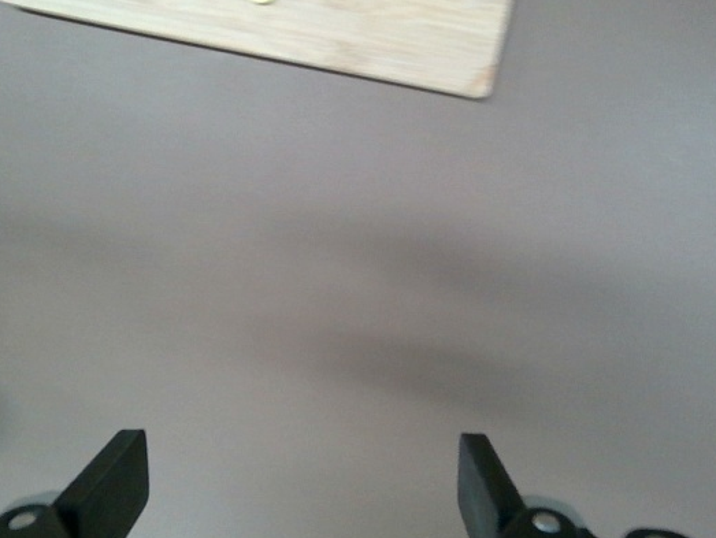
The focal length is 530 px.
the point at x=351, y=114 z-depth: 36.9 centimeters.
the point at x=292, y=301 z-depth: 40.8 centimeters.
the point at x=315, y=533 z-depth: 46.6 centimeters.
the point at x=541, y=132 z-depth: 37.2 centimeters.
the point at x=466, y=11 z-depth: 34.1 centimeters.
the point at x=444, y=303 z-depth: 40.7 centimeters.
